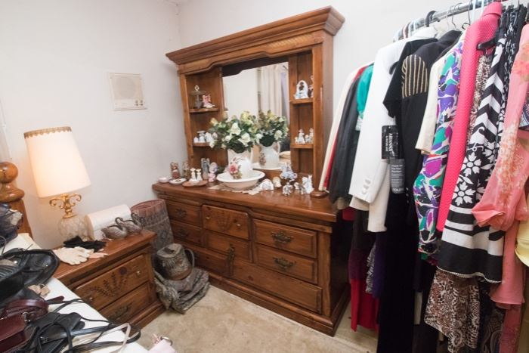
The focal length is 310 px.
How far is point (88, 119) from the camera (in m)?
2.253
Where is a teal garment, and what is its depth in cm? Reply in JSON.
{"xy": [363, 94], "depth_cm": 152.0}
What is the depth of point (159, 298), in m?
2.259
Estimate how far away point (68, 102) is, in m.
2.139
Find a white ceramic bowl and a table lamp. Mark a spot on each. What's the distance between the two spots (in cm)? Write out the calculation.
White ceramic bowl: at (240, 181), depth ≈ 228.0 cm
Table lamp: at (59, 174), depth ≈ 179.9 cm
Gap in the image plane ≈ 101.4 cm
Depth gap = 228.0 - 179.9 = 48.1 cm
Total distance = sqrt(gap in the image plane^2 + depth gap^2) = sqrt(101.4^2 + 48.1^2) = 112.2 cm
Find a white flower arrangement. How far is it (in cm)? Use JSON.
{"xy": [234, 133], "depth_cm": 226.5}
